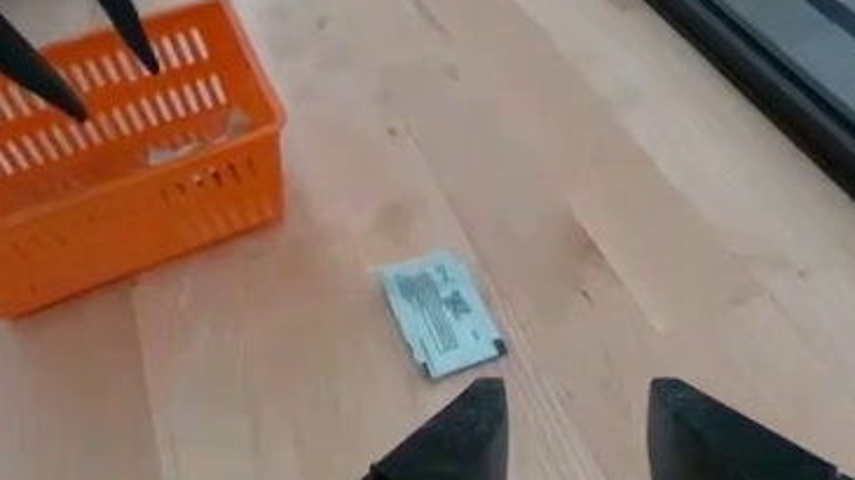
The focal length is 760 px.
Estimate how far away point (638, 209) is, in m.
0.336
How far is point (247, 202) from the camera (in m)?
0.319
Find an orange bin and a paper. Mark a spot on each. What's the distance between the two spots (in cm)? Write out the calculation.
Orange bin: pixel (31, 176), depth ≈ 36.1 cm
Paper: pixel (453, 336), depth ≈ 29.6 cm
Difference in the image plane ≈ 21.8 cm
Depth difference = 36.1 − 29.6 = 6.5 cm
Total distance = √(difference in the image plane² + depth difference²) = √(21.8² + 6.5²) = 22.7 cm
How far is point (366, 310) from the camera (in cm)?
30.9
